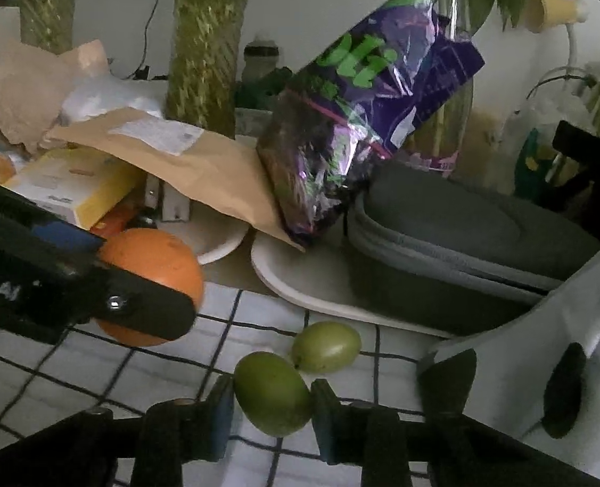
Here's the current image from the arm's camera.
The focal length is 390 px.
I'm trying to figure out how much farther back point (x=508, y=165) is than point (x=37, y=423). Any idea in centimeters? -> 22.0 centimeters
Please determine how far apart point (x=37, y=423) and point (x=508, y=165) are. Answer in centimeters. -> 44.4 centimeters
How much distance separates the camera from point (x=431, y=392) in centimeters? -> 20.3 centimeters
